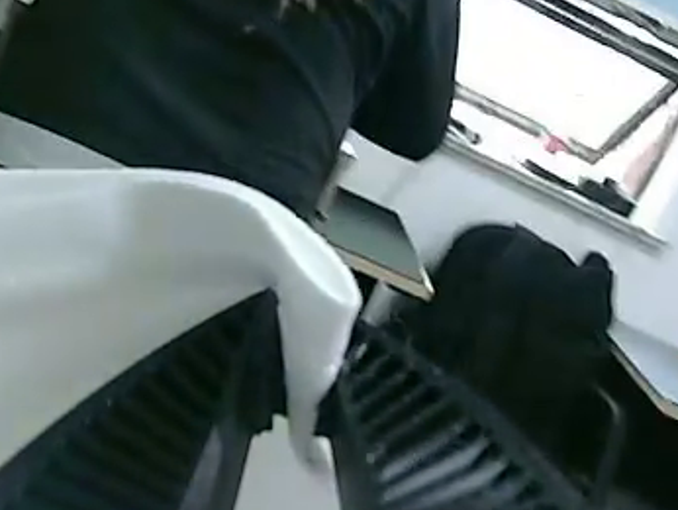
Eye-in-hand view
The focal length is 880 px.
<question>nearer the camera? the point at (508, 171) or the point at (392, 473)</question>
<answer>That would be the point at (392, 473).</answer>
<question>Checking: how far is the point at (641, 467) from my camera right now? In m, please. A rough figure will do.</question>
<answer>Close to 2.5 m.</answer>
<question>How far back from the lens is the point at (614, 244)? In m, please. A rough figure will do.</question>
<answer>The depth is 2.6 m.</answer>
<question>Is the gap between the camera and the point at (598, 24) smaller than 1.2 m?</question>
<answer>no</answer>
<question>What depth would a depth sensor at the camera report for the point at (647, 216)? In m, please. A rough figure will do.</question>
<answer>Close to 2.5 m.</answer>
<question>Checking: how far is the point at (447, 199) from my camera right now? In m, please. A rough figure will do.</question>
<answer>The depth is 2.6 m.</answer>
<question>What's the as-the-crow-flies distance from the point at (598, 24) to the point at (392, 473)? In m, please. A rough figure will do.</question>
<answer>Estimated: 2.5 m.</answer>
